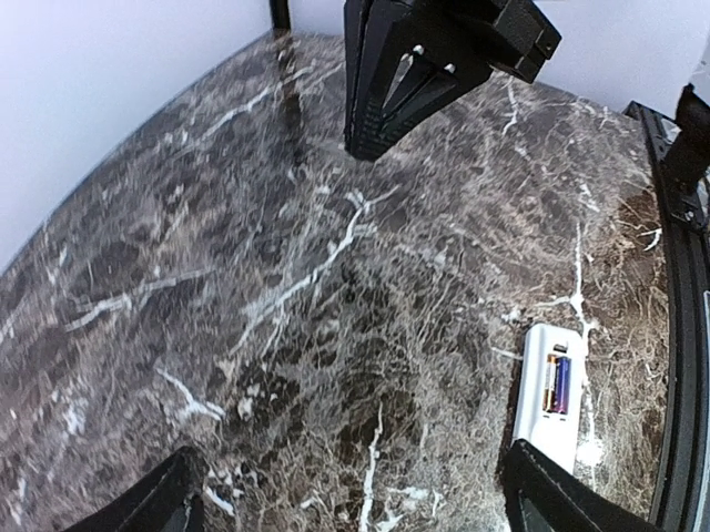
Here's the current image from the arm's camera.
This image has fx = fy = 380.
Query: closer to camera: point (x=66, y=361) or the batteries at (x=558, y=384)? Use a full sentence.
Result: Comparing point (x=66, y=361) with the batteries at (x=558, y=384), the nearer to the camera is the batteries at (x=558, y=384).
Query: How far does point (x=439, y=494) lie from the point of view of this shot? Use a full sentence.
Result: Point (x=439, y=494) has a depth from the camera of 21.9 cm.
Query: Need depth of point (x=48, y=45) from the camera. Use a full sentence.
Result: From the lens, point (x=48, y=45) is about 31.6 cm away.
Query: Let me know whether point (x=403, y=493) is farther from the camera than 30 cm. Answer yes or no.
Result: No
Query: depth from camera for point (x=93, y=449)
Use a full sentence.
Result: The camera is separated from point (x=93, y=449) by 23.5 cm.
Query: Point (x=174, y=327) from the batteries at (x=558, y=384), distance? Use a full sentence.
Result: The actual distance between point (x=174, y=327) and the batteries at (x=558, y=384) is close to 30.8 cm.
